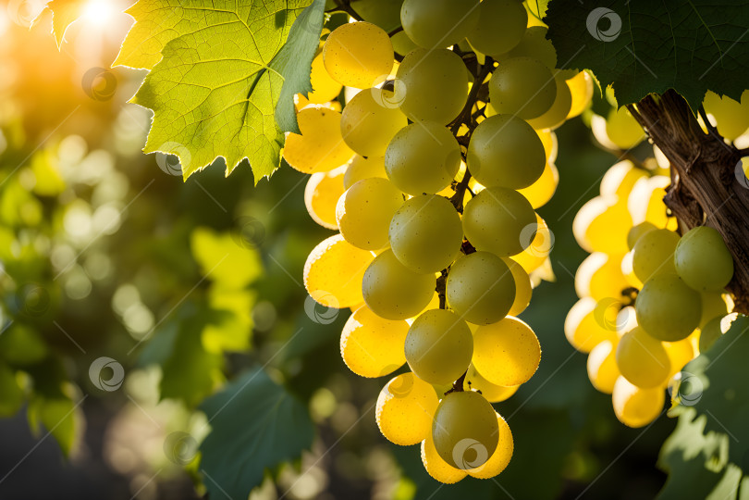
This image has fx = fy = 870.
<question>Compute the depth of the yellow grape near (x=438, y=346) in camera coordinates. Answer in a sentence.</question>
<answer>The depth is 22.6 centimeters.</answer>
<question>At what distance from the camera does the green grape near (x=426, y=233) appear? Answer in a sentence.</question>
<answer>It's about 22.1 centimeters away.</answer>
<question>I'd like the distance from the camera to the grape bunch near (x=644, y=278). Tell me briefly.</question>
<answer>Close to 26.8 centimeters.</answer>
